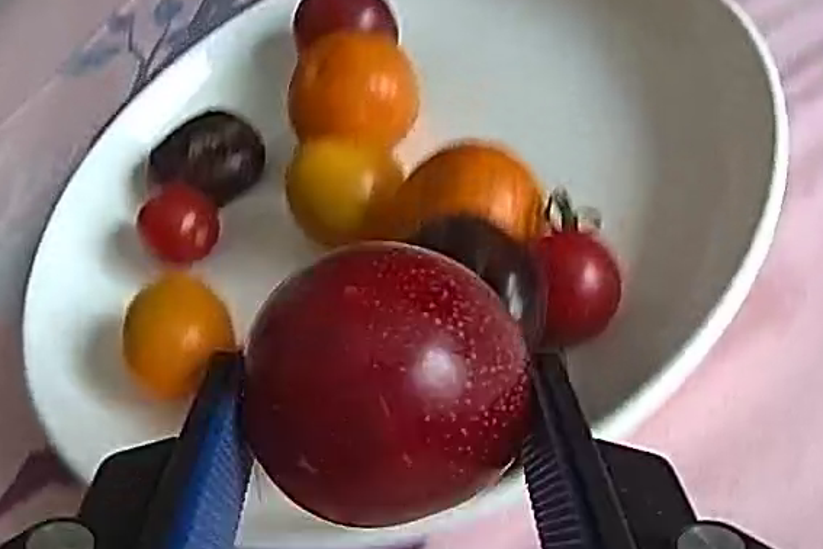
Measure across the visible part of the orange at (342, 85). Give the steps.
Physical span: about 4.5 cm
Edge pixels: (290, 79), (418, 95)
Apparent span = sqrt((418 - 290)^2 + (95 - 79)^2) = 129 px
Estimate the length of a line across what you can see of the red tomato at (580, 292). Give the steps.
Physical span: about 2.9 cm
Edge pixels: (572, 228), (587, 339)
Apparent span = sqrt((587 - 572)^2 + (339 - 228)^2) = 112 px
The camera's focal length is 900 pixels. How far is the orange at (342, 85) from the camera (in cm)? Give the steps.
Depth = focal length * physical span / apparent span = 900 * 4.5 / 129 = 31.4 cm
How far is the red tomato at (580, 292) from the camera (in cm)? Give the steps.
Depth = focal length * physical span / apparent span = 900 * 2.9 / 112 = 23.3 cm
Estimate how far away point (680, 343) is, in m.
0.193
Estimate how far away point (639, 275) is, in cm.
24.5
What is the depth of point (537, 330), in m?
0.193
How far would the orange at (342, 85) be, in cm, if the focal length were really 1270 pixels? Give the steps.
Depth = focal length * physical span / apparent span = 1270 * 4.5 / 129 = 44.3 cm
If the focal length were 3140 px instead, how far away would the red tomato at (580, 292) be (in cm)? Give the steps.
Depth = focal length * physical span / apparent span = 3140 * 2.9 / 112 = 81.3 cm
